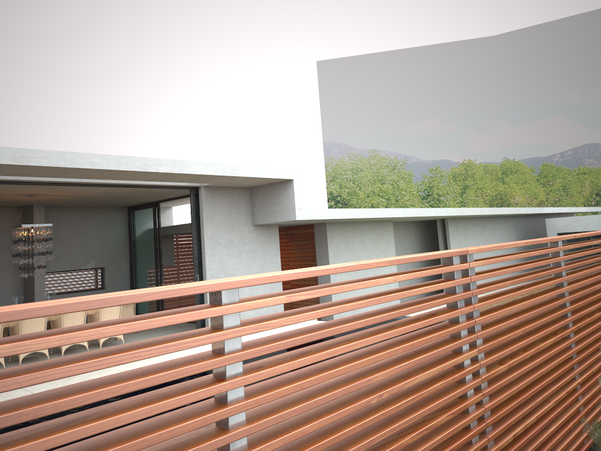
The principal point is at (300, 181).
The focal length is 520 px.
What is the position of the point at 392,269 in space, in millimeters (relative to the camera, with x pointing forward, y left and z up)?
(16606, -2941, -2794)

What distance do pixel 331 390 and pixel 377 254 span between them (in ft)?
46.4

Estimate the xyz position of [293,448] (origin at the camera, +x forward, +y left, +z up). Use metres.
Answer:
(2.04, 0.03, -1.05)

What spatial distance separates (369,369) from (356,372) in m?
0.08

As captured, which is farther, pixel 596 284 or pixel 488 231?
pixel 488 231

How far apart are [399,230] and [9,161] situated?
14903 mm

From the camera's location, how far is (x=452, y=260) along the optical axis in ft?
10.3

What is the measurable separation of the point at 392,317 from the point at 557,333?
2.43 metres

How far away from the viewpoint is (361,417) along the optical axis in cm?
234

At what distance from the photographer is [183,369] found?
1678 millimetres

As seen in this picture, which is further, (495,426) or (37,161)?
(37,161)

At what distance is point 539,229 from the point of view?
2643 cm

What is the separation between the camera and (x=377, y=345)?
2.64 meters

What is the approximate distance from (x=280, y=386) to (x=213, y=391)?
1.15 feet

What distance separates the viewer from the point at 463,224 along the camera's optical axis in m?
20.5

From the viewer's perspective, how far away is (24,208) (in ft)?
43.6

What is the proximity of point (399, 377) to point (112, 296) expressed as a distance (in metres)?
1.65

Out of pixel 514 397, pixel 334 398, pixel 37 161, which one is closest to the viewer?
pixel 334 398

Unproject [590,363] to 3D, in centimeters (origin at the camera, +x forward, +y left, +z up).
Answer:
(459, -256, -160)

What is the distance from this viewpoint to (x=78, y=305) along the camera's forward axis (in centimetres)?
147

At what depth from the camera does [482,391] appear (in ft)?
10.3

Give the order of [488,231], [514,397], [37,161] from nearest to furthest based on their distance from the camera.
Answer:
1. [514,397]
2. [37,161]
3. [488,231]

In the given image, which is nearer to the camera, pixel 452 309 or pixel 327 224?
pixel 452 309
